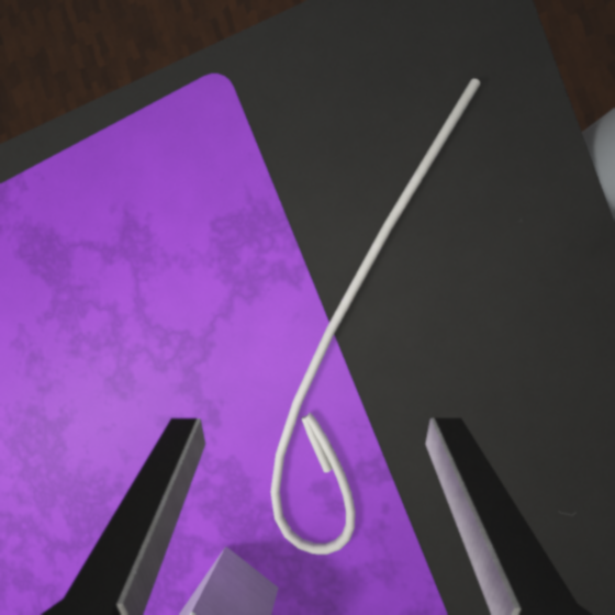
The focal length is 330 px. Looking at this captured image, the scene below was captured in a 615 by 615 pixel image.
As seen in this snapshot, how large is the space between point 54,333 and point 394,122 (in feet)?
0.890

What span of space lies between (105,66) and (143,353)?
1.327 m

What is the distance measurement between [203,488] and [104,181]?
22.1cm

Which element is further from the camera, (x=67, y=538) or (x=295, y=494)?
(x=67, y=538)

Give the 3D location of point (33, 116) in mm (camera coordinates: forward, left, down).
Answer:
(1136, 942, -655)

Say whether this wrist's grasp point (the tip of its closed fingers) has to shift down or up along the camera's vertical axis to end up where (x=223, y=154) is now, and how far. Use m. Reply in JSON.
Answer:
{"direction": "up", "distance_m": 0.134}

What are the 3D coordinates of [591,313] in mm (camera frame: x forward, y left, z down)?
(190, -163, 3)

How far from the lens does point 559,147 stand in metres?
0.191

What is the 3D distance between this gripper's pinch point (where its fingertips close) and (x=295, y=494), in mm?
152

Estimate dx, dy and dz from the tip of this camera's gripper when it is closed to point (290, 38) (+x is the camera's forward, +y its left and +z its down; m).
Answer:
(0.122, 0.013, -0.205)

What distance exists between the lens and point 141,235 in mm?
226

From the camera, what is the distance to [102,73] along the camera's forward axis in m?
1.099

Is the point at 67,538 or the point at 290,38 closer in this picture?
the point at 290,38

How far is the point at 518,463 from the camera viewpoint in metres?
0.196

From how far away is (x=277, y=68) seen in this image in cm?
21.3

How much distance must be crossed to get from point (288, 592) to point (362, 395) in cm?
13.9

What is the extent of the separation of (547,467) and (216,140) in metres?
0.288

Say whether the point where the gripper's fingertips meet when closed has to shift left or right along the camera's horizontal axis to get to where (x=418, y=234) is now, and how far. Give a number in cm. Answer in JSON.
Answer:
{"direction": "right", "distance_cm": 6.6}

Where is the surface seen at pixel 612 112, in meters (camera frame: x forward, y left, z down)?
(0.192, -0.177, -0.113)

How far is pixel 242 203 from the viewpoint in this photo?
0.710ft

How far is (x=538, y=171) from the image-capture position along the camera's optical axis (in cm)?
19.3

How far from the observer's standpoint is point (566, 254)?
0.627ft

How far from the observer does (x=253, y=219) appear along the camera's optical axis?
215 millimetres

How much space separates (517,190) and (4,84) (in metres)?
1.673
